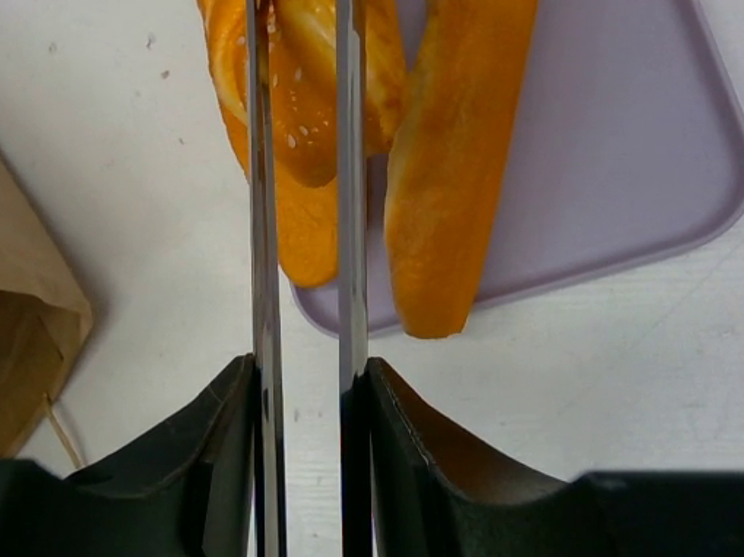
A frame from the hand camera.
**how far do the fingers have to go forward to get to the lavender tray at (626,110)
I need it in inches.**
The lavender tray at (626,110) lies ahead of the gripper tips, along the gripper axis, by 5.8 inches.

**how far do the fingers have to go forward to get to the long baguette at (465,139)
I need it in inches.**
The long baguette at (465,139) lies ahead of the gripper tips, along the gripper axis, by 4.5 inches.

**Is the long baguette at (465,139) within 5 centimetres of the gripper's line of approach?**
no

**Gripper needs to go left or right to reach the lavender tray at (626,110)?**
With the gripper as reference, the lavender tray at (626,110) sits to the right.

